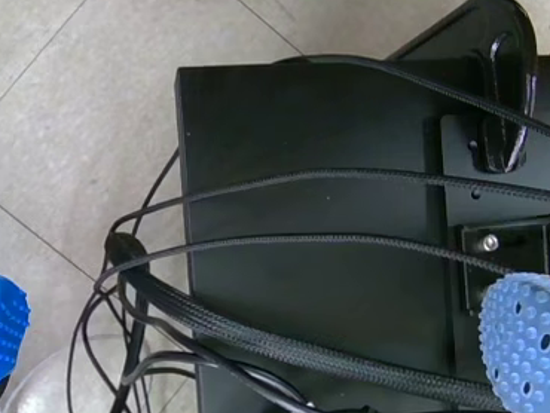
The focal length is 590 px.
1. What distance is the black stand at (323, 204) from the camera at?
0.362 metres.
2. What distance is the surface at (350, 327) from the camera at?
0.362 metres.
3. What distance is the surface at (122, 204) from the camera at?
0.802 metres.
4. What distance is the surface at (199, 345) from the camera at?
0.331 metres.
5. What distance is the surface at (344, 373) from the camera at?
0.326 metres.
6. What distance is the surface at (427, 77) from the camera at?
0.382 metres.
